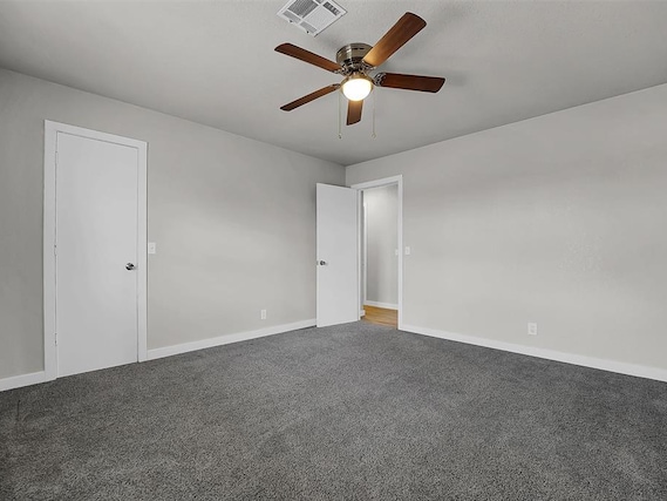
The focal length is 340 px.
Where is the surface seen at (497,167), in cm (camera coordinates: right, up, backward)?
(182, 93, -385)

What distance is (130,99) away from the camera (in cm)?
302

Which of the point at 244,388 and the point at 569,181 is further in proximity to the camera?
the point at 569,181

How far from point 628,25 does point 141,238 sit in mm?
4018

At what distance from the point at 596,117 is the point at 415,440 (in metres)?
3.28

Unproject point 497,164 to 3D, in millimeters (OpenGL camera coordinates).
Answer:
(1825, 957, -3853)

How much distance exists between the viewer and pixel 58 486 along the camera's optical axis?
1491 millimetres

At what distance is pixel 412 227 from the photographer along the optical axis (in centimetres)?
458

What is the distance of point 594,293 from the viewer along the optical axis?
127 inches

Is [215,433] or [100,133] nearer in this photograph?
[215,433]

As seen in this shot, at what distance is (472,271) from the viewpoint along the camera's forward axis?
404 cm

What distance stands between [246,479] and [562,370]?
292 centimetres

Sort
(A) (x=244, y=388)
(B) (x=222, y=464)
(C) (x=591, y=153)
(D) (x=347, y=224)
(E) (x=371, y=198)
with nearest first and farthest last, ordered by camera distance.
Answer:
(B) (x=222, y=464)
(A) (x=244, y=388)
(C) (x=591, y=153)
(D) (x=347, y=224)
(E) (x=371, y=198)

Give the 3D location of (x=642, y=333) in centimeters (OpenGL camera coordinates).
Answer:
(265, -71, -301)

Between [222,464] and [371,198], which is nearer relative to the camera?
[222,464]

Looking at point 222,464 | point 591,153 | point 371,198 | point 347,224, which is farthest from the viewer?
point 371,198

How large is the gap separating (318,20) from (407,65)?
840 mm

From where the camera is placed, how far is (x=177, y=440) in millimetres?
1874

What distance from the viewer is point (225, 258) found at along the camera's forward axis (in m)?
3.90

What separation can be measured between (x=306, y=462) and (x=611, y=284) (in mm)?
3104

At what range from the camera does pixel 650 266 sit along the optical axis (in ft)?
9.77

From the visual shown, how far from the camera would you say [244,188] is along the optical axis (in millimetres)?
4086

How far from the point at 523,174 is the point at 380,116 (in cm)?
164
